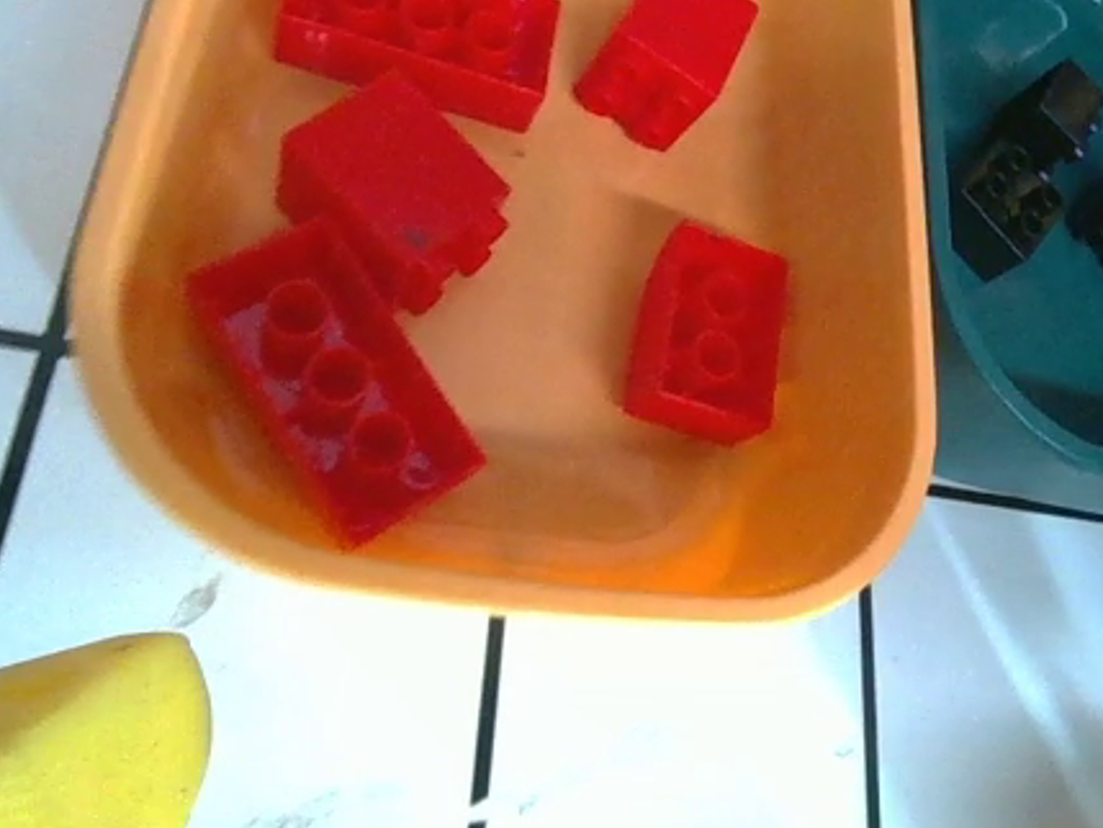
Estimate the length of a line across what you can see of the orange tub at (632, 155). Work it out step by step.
Physical size ≈ 16.9 cm
Edges: (106, 155), (919, 155)
Size in pixels = 919 - 106 = 813 px
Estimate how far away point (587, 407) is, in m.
0.25
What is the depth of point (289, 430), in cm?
19.8
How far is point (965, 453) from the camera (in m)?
0.26
